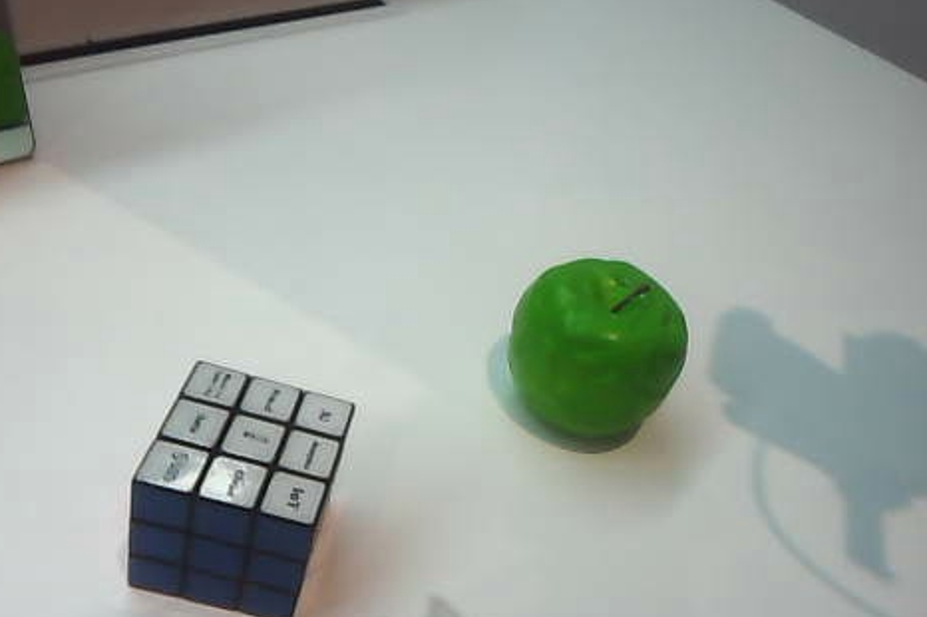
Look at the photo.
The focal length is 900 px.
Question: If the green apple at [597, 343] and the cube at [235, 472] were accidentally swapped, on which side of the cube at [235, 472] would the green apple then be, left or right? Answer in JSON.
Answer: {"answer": "left"}

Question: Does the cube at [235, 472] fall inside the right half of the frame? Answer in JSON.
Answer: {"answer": "no"}

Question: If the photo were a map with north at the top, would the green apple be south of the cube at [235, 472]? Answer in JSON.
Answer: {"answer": "no"}

